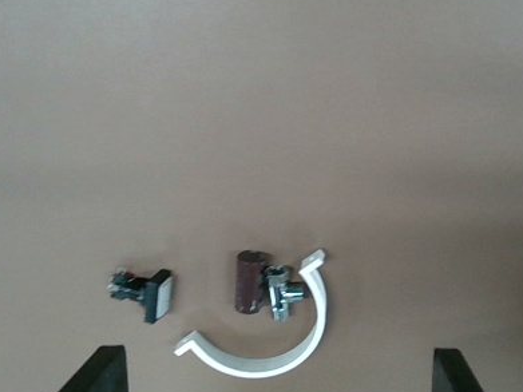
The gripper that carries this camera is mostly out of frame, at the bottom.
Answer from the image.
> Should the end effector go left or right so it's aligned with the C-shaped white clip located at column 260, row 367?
Left
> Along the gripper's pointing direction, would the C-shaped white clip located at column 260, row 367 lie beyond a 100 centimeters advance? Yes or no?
No
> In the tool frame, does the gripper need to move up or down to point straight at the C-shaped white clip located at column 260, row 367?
Down
